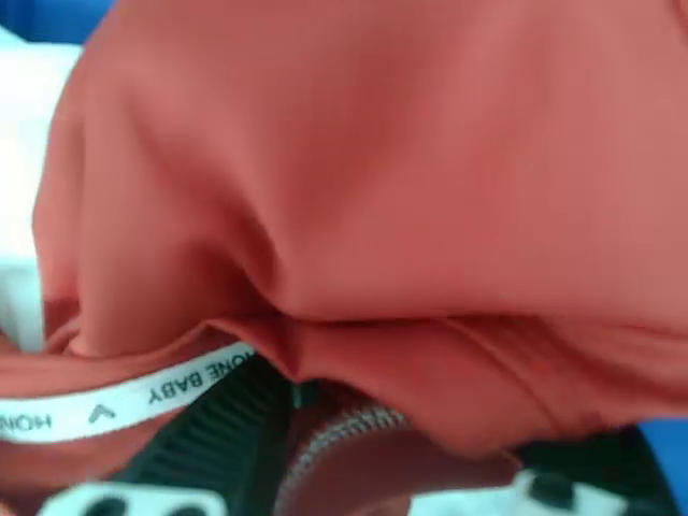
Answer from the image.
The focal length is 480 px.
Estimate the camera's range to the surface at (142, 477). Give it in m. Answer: 0.080 metres.
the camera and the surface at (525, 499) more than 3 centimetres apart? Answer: Yes.
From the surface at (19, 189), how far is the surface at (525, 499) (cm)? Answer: 14.5 centimetres.
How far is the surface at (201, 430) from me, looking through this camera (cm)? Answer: 9.1 centimetres.
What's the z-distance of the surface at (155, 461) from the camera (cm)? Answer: 8.3 centimetres.
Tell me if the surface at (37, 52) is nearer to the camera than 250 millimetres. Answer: Yes.
